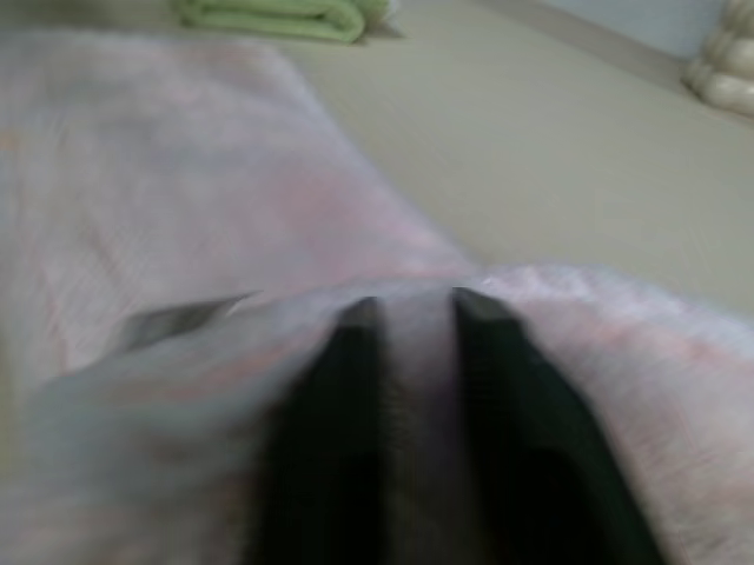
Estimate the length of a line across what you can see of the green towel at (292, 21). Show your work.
True size ~ 13.8 cm
Edge pixels: (182, 21), (377, 21)
Apparent size = 377 - 182 = 195 px
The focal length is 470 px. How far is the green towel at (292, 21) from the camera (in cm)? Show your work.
Depth = focal length * true size / apparent size = 470 * 13.8 / 195 = 33.3 cm
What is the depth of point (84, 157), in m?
0.149
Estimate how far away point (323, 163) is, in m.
0.170
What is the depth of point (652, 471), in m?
0.081
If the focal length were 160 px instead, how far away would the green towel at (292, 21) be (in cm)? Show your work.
Depth = focal length * true size / apparent size = 160 * 13.8 / 195 = 11.3 cm
